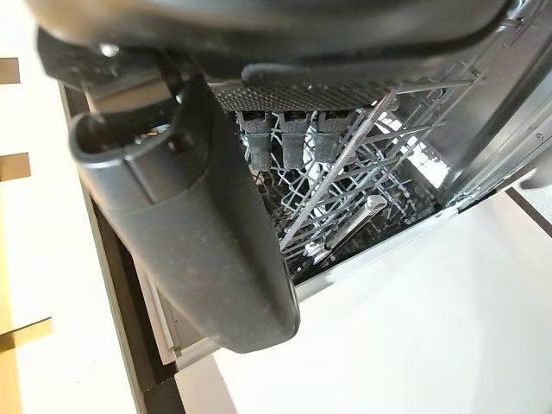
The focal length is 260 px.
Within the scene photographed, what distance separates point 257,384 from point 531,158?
1.406ft

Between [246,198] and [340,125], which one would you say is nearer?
[246,198]

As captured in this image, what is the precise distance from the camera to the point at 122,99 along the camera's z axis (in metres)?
0.05

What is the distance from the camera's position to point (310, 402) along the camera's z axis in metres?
0.26

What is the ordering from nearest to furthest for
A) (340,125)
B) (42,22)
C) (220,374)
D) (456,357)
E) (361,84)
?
(42,22) → (361,84) → (340,125) → (220,374) → (456,357)

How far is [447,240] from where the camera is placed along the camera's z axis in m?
0.51

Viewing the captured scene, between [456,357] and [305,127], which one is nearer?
[305,127]

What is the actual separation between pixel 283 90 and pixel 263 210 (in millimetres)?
31

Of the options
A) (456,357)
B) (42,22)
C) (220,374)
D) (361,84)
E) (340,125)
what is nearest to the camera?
(42,22)

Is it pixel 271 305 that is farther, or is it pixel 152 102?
pixel 271 305

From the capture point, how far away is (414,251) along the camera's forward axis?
46.6cm

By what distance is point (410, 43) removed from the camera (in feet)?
0.16

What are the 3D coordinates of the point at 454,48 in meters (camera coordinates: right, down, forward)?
(0.035, -0.033, 0.052)

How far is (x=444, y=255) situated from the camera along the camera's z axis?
484mm

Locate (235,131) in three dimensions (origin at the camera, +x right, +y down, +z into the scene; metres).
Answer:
(-0.010, -0.020, 0.062)

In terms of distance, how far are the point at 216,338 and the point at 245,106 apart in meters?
0.07

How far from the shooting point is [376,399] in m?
0.28

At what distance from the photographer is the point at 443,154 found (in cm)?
42.7

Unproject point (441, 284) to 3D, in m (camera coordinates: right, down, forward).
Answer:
(0.271, 0.113, 0.435)

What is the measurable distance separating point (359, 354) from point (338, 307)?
5.7 centimetres

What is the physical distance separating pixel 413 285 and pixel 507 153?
0.22 meters

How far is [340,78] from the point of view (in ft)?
0.20
